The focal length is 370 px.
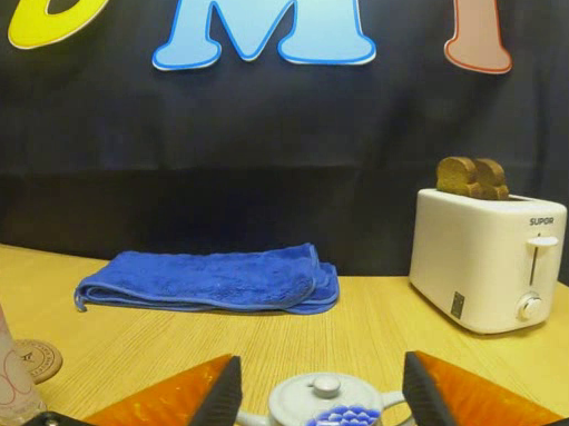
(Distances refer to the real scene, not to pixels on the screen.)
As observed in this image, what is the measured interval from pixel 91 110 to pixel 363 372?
584 millimetres

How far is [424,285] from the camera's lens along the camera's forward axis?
45.1cm

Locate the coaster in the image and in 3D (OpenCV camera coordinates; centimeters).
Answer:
(38, 359), at (-23.9, 15.7, 24.9)

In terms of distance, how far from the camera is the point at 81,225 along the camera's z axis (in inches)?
22.49

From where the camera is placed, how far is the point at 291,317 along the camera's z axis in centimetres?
41.8

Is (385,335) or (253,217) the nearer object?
(385,335)

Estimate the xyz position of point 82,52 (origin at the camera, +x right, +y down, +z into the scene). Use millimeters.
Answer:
(-366, -315, 495)

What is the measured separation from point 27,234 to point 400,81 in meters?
0.77

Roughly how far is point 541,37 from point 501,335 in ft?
2.05

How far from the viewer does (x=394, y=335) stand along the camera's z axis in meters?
0.36

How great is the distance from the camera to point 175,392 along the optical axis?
0.366 ft

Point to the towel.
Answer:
(213,280)

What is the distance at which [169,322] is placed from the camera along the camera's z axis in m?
0.39

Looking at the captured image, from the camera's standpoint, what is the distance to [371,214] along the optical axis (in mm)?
545

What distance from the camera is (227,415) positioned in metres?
0.12

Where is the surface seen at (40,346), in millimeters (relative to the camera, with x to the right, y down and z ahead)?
(-257, 156, 279)

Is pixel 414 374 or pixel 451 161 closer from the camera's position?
pixel 414 374

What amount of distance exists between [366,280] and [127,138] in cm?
46.8

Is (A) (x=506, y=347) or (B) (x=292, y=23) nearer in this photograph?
(A) (x=506, y=347)
